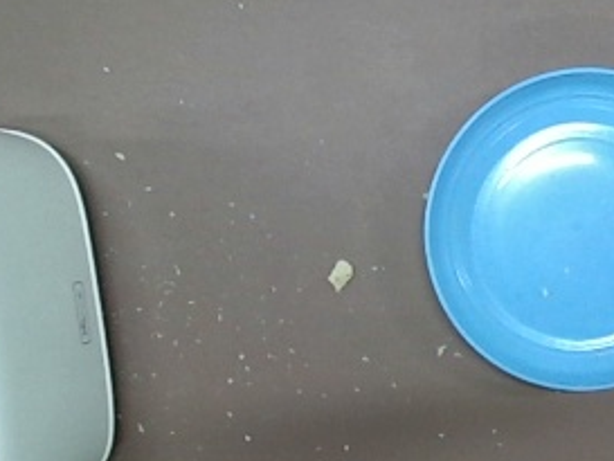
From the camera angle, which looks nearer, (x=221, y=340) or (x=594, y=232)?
(x=594, y=232)

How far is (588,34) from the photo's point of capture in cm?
54.2

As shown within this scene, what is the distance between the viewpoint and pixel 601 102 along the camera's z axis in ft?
1.729

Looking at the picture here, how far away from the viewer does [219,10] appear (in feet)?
1.883

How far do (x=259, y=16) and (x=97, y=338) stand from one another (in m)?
0.225

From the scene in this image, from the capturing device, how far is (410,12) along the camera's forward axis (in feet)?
1.829

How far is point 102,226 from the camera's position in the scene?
23.11 inches

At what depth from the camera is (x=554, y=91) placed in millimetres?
528

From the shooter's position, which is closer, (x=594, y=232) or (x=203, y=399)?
(x=594, y=232)

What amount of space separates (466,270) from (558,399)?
4.17 inches

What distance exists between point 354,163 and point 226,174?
82mm

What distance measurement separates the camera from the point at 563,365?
53.4 cm

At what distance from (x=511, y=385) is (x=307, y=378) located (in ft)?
0.439

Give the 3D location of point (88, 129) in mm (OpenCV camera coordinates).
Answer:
(-135, -62, 587)

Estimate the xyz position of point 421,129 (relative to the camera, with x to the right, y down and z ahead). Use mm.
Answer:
(74, -64, 558)

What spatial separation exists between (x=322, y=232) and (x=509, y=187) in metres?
0.122

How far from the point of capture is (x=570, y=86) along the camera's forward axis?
52.7 cm

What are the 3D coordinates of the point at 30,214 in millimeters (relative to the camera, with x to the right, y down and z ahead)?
(-148, -7, 505)

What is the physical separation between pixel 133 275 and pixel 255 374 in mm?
100

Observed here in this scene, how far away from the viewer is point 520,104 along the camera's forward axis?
53.1cm
